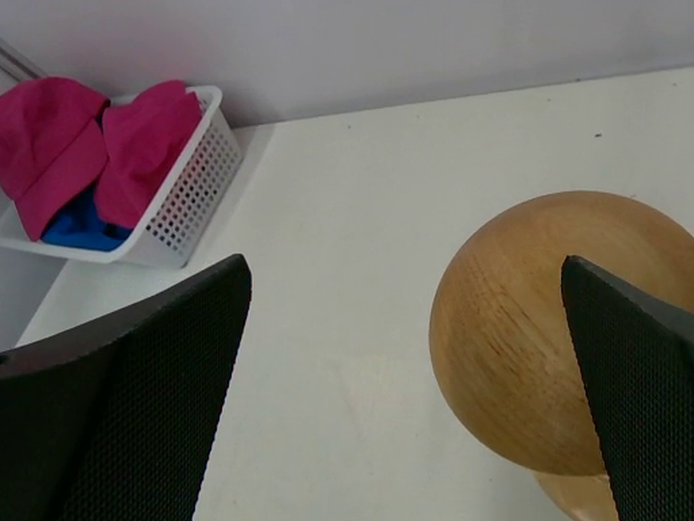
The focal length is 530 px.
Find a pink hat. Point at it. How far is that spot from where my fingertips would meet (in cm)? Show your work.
Where the fingertips would meet: pixel (407, 263), depth ≈ 14.9 cm
Pink hat: pixel (42, 148), depth ≈ 68.0 cm
Ahead = object depth - fingertip depth = 68.0 - 14.9 = 53.1 cm
Right of the fingertips ≈ -47.7 cm
Down from the fingertips ≈ -8.8 cm
Total distance = √(ahead² + right² + down²) = √(53.1² + (-47.7)² + (-8.8)²) = 71.9 cm
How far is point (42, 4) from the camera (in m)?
0.688
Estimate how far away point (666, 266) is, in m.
0.199
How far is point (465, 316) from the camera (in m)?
0.222
